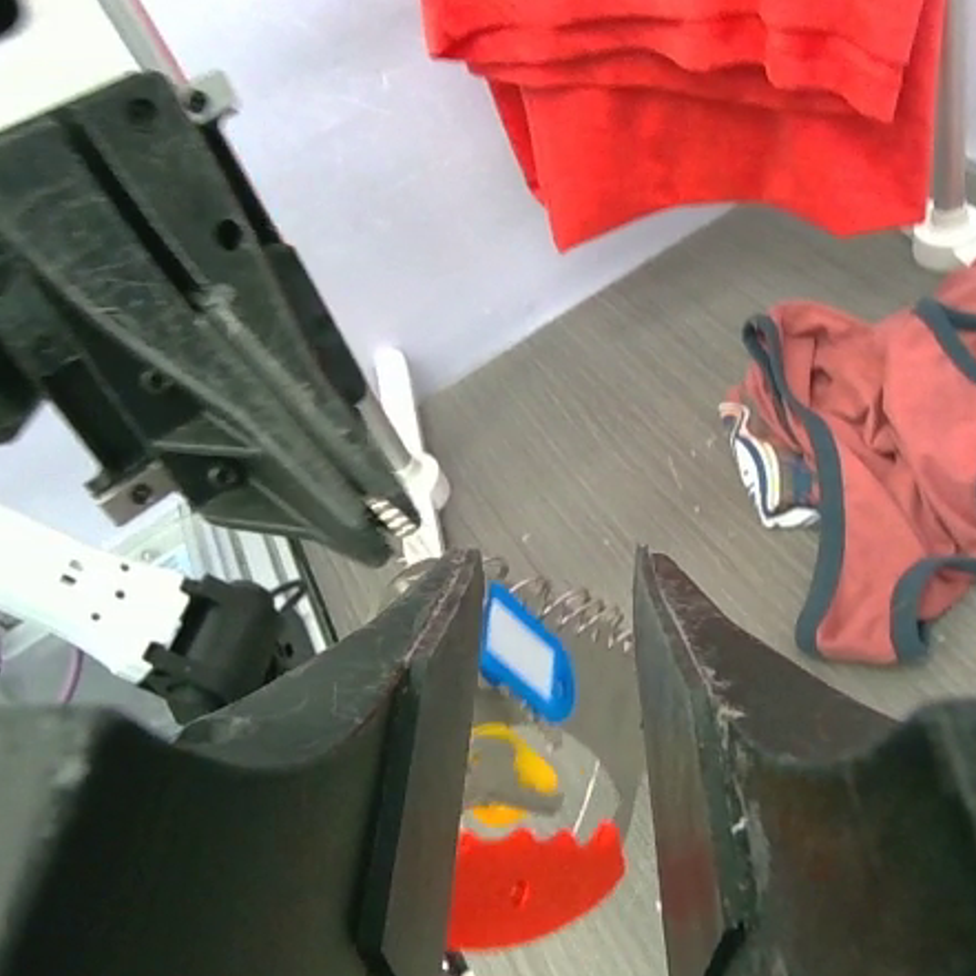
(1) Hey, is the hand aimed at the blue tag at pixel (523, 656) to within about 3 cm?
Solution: no
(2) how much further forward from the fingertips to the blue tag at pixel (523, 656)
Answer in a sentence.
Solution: The gripper's remaining advance to be level with the blue tag at pixel (523, 656) is 0.7 cm.
